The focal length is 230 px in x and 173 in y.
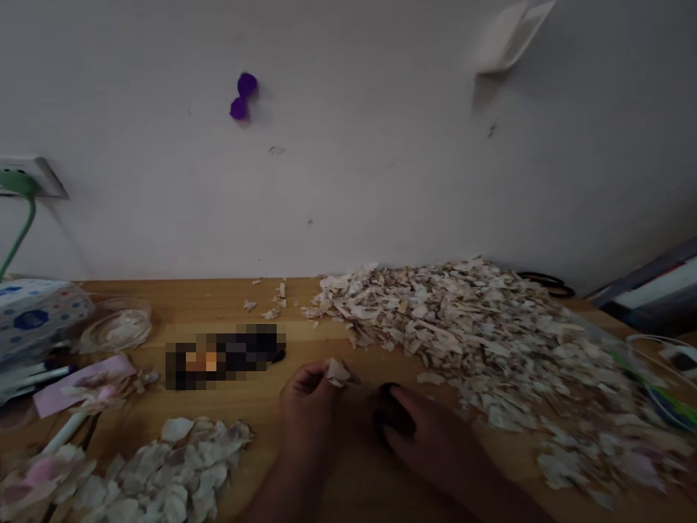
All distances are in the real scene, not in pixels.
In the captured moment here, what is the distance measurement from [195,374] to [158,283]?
0.927 feet

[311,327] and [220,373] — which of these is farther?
[311,327]

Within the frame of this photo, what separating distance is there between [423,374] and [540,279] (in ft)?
1.775

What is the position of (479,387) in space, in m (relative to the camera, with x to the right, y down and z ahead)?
(0.182, 0.246, 0.394)

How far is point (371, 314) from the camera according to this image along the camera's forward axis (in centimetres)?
46.3

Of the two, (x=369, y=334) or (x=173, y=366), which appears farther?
(x=369, y=334)

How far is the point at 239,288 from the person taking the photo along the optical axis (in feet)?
1.518

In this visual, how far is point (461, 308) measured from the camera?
0.497m

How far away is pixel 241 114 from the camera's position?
26.7cm

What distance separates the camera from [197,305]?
39.1cm

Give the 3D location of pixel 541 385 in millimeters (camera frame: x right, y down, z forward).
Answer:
(278, 249, 429)

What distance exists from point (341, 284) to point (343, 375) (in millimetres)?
268

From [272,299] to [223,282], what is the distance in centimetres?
13.2

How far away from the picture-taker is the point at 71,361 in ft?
0.824

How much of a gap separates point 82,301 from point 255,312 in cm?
28.2

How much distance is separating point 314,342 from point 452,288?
316mm

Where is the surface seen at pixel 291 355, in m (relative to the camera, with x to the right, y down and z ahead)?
(-0.093, 0.204, 0.363)

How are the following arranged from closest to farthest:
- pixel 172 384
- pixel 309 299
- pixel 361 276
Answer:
pixel 172 384 < pixel 309 299 < pixel 361 276

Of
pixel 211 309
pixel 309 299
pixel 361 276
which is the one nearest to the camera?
pixel 211 309

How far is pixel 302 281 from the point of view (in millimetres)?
531

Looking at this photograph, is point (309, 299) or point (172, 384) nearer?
point (172, 384)

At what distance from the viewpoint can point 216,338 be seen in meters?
0.298

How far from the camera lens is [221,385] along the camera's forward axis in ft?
0.985
